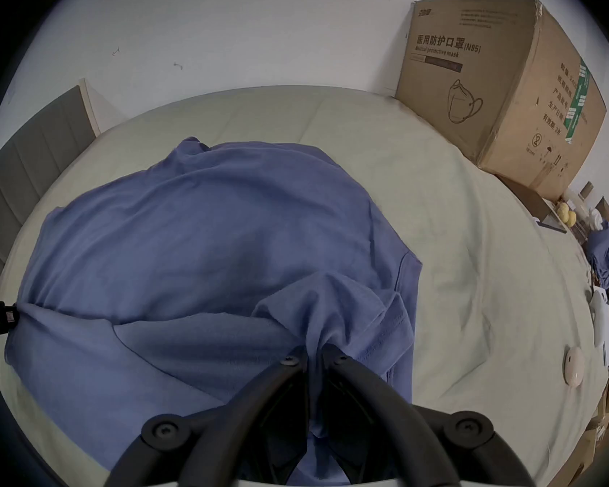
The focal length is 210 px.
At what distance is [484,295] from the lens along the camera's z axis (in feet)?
0.471

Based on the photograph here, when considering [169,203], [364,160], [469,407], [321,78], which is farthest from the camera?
[321,78]

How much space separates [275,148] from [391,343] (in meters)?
0.204

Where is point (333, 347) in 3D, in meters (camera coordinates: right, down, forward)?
(0.014, 0.052, 0.094)

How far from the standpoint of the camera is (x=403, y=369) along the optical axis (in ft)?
0.350

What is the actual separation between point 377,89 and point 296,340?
38.59 inches

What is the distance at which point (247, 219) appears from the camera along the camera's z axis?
0.169 metres

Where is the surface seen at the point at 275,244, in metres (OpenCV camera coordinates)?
(-0.022, 0.000, 0.156)

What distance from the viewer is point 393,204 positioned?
21.2 centimetres

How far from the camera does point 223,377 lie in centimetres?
10.4

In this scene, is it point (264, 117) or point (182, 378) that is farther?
point (264, 117)

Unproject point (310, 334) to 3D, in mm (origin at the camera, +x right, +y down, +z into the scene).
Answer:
(3, 50, 105)

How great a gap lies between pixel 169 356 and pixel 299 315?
0.096m

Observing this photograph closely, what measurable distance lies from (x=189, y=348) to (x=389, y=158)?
0.331 meters

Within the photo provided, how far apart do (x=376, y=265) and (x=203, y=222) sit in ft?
0.493

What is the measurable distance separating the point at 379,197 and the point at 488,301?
0.162 meters

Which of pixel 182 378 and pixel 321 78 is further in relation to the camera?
pixel 321 78

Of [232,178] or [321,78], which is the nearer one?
[232,178]

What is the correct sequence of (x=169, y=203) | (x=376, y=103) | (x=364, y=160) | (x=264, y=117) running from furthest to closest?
(x=376, y=103), (x=264, y=117), (x=364, y=160), (x=169, y=203)

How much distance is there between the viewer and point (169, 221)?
0.550 ft

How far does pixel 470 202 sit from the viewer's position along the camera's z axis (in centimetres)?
23.2

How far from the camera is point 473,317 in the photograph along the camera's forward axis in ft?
0.431

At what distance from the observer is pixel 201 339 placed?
11.1 cm
